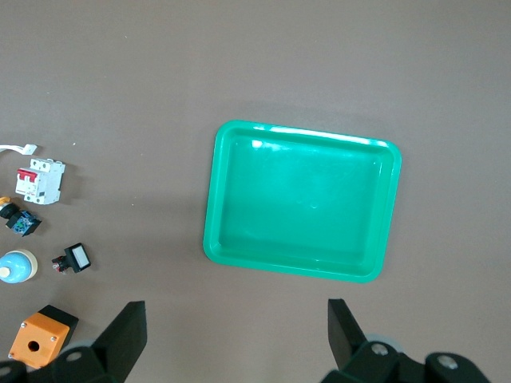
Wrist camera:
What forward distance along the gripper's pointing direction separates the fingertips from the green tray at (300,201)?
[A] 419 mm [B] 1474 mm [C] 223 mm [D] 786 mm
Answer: A
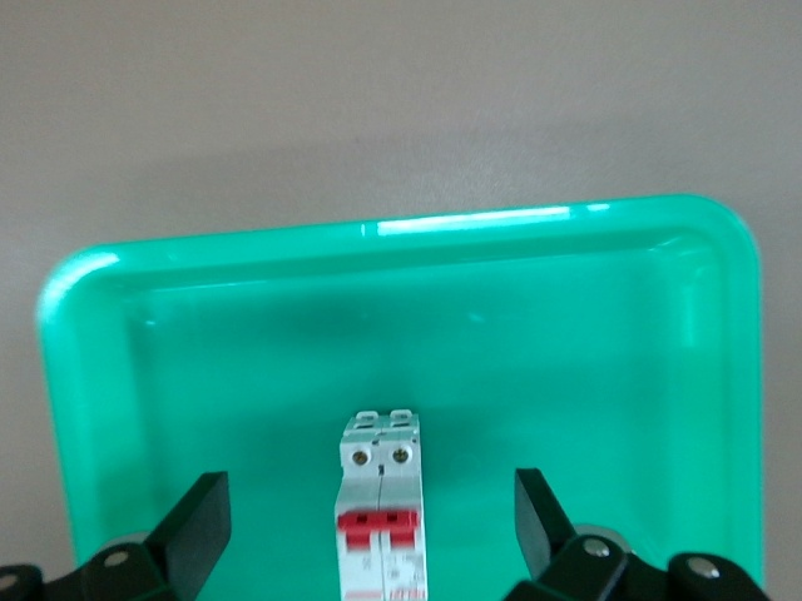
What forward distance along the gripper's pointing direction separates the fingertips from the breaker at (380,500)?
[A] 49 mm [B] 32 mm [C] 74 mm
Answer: B
